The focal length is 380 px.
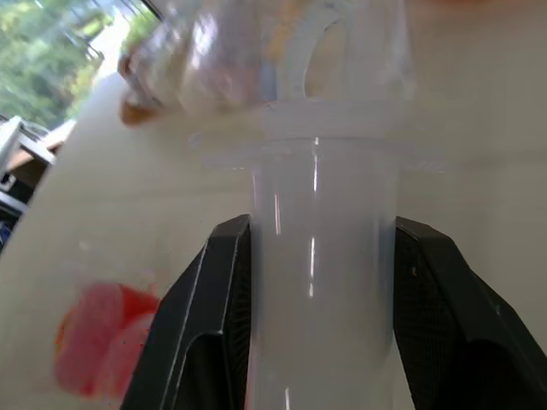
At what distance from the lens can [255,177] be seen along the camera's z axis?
0.290 ft

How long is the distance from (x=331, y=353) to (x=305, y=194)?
0.114ft

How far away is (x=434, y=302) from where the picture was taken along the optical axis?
6.5cm

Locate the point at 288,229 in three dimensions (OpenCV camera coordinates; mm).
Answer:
(3, 5, 84)

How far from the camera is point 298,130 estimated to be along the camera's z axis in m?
0.084

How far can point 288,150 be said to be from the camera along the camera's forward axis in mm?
82

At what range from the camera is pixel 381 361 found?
0.084m

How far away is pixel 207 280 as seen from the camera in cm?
6.7

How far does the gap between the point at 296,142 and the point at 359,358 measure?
0.048 meters

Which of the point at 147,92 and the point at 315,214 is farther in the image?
the point at 147,92

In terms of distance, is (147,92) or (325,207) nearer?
(325,207)

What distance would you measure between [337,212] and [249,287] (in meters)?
0.026

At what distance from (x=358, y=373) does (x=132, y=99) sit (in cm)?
51.0

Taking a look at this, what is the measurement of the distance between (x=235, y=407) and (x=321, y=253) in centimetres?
3.4

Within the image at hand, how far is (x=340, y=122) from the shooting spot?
85 mm

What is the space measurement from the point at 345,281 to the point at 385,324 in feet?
0.044

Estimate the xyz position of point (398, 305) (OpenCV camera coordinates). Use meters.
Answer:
(0.027, 0.022, 0.082)

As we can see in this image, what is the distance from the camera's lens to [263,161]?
0.273ft

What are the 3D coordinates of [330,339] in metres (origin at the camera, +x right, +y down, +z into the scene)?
(0.012, 0.029, 0.081)

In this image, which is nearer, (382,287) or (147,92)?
(382,287)

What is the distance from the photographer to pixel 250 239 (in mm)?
90
